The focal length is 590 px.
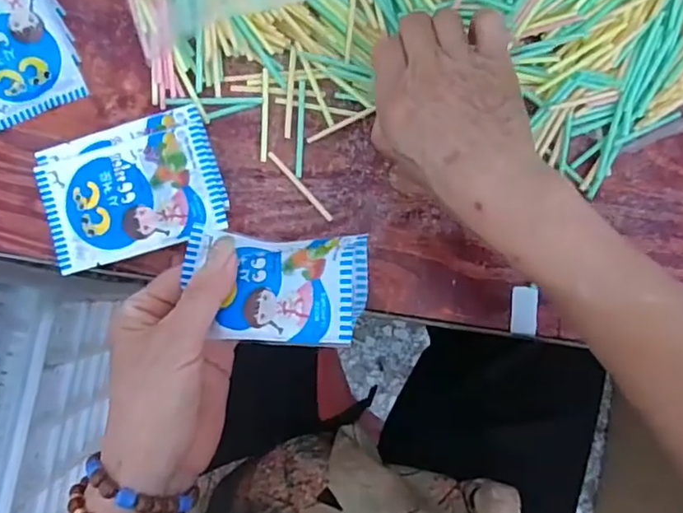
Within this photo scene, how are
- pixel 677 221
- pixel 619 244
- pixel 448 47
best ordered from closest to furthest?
pixel 619 244
pixel 448 47
pixel 677 221

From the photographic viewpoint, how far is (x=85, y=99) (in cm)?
38.2

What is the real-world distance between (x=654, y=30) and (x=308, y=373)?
0.394 m

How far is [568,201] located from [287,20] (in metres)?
0.213

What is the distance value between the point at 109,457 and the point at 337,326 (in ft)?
0.421

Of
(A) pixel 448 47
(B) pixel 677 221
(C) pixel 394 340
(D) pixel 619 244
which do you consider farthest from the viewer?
(C) pixel 394 340

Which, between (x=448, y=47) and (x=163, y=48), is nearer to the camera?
(x=448, y=47)

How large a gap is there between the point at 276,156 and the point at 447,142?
0.122 metres

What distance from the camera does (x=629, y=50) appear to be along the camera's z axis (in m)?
0.400

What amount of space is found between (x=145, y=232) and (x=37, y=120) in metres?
0.115

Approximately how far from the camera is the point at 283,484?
1.397 ft

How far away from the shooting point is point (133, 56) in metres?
0.386

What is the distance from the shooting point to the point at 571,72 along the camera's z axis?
394 mm

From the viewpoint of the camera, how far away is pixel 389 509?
16.68 inches

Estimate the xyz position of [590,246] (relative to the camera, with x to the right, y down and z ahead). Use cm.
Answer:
(12.2, -0.5, 29.4)

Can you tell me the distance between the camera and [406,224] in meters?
0.397

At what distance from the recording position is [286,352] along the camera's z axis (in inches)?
21.74

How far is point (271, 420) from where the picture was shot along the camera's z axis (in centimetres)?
53.9

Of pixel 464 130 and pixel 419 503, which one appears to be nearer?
pixel 464 130

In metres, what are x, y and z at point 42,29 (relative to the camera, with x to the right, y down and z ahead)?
(-0.194, -0.147, 0.364)

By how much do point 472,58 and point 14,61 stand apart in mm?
289

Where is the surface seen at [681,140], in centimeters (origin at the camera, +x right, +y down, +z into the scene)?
(24.0, -8.2, 41.8)

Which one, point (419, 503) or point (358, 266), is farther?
point (419, 503)
